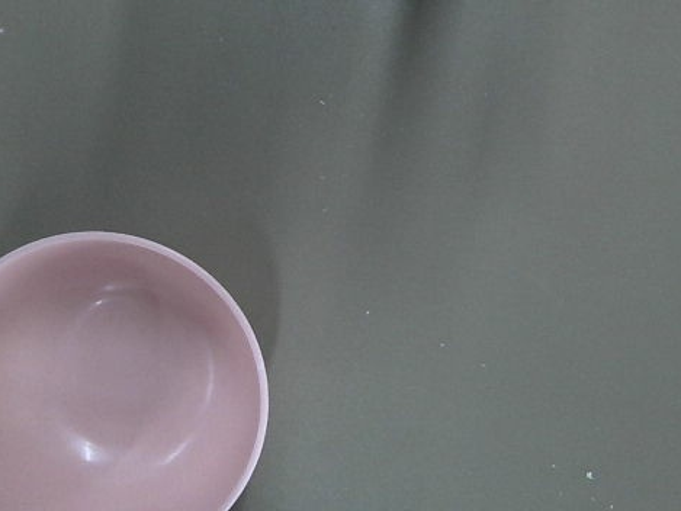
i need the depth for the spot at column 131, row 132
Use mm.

312 mm

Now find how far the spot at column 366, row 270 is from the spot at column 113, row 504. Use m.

0.154 m

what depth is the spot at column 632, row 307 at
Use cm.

33.0 cm

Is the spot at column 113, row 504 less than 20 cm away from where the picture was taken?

No

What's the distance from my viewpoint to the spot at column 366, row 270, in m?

0.322 m

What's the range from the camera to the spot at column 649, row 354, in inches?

13.1 in

